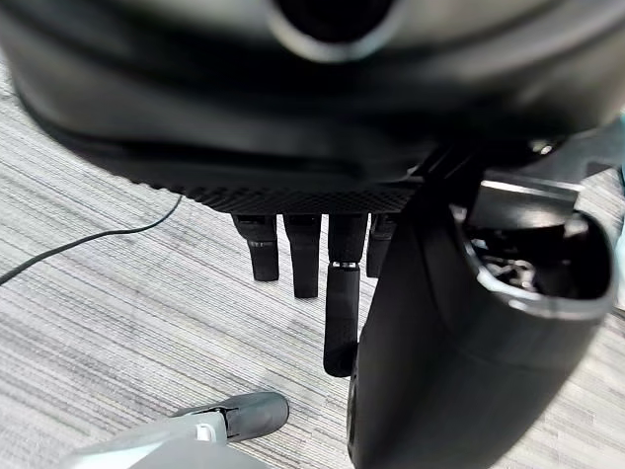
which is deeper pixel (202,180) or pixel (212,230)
pixel (212,230)
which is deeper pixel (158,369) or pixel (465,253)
pixel (158,369)
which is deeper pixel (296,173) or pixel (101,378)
pixel (101,378)
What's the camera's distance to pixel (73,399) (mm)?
around 520 millimeters
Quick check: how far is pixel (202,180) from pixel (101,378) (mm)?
around 636 millimeters
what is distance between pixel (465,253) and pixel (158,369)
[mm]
around 628 millimeters
